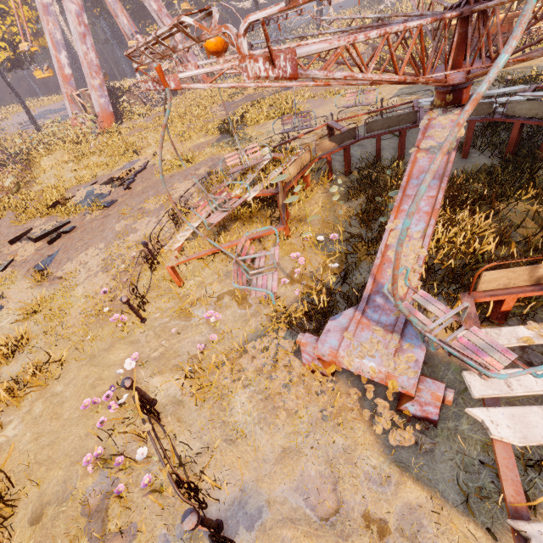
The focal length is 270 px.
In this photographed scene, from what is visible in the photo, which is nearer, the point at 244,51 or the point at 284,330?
the point at 244,51

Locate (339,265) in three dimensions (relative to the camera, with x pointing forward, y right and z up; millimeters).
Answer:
(5633, 1417, 132)

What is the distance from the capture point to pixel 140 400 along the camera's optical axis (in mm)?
3889

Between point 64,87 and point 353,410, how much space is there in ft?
142

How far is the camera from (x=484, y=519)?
2.62m

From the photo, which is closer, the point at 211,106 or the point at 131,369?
the point at 131,369

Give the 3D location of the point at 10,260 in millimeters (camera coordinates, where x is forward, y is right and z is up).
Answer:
(10633, -10217, 449)

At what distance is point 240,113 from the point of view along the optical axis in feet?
58.5

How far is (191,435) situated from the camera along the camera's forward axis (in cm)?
384

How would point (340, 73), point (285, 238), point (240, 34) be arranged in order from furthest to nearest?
point (285, 238), point (340, 73), point (240, 34)

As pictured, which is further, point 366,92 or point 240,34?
point 366,92

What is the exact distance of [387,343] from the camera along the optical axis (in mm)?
3330

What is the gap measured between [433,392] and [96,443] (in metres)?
4.71

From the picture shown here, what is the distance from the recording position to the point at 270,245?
6727 mm

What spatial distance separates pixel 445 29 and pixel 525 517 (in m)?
5.55

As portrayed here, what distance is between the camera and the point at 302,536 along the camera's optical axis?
2803 millimetres

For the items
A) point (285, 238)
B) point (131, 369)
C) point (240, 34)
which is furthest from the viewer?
point (285, 238)

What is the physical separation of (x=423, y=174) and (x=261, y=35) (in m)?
35.1

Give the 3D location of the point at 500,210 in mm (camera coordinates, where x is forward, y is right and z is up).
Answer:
(5566, 4688, 1244)

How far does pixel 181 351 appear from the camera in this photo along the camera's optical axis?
4973 millimetres

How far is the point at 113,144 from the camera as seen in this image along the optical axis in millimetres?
20391

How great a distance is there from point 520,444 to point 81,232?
13.5 m

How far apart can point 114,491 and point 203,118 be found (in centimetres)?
2531
